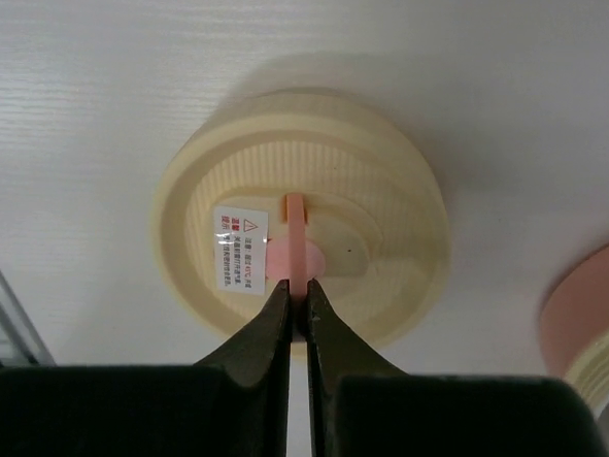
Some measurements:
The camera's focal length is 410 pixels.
**Question:** Find the distance between the point at <293, 156> and the point at <122, 200>.
A: 9.8 centimeters
B: 4.8 centimeters
**Answer:** A

**Question:** How far back from the lens is the point at <209, 306>?
A: 11.0 centimeters
B: 17.0 centimeters
C: 26.4 centimeters
D: 7.1 centimeters
**Answer:** B

**Question:** the depth at the point at <293, 156>?
A: 19.2 centimeters
B: 9.6 centimeters
C: 13.6 centimeters
D: 6.8 centimeters
**Answer:** C

**Question:** Based on this photo, what's the distance between the point at <603, 338> and the point at <209, 306>?
A: 15.1 centimeters
B: 7.8 centimeters
**Answer:** A

**Question:** What's the camera's distance to the point at <197, 90>?
A: 8.3 centimeters
B: 28.4 centimeters
C: 15.4 centimeters
D: 52.5 centimeters
**Answer:** C

**Question:** Checking: how far is the point at <603, 338> from my camera right now?
A: 14.3 centimeters
B: 7.4 centimeters
**Answer:** A

**Question:** If you stretched a string from the point at <197, 90> straight to the point at <591, 365>, how long would it be?
A: 7.7 centimeters
B: 11.8 centimeters
C: 18.0 centimeters
D: 5.0 centimeters
**Answer:** C

**Question:** What's the distance from my viewpoint to the point at <591, 365>?
A: 31.4 centimeters
B: 14.7 centimeters
C: 21.5 centimeters
**Answer:** B

